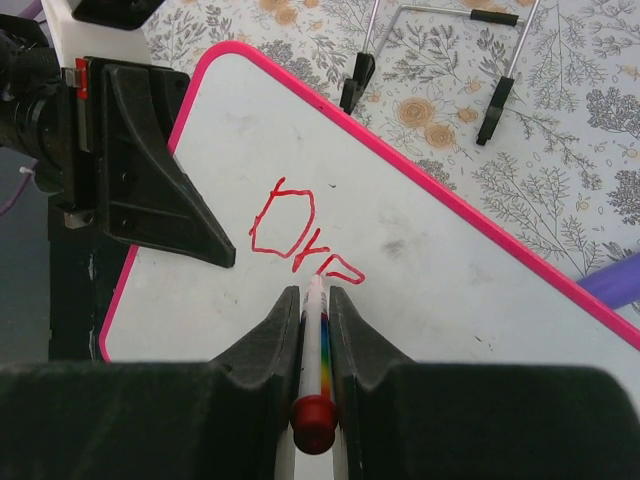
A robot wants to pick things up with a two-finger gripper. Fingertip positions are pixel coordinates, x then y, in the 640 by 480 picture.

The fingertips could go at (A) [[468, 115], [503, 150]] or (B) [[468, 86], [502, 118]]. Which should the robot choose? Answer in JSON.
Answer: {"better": "A", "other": "finger_hits_object"}

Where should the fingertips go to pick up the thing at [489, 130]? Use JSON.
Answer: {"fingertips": [[469, 127], [504, 138]]}

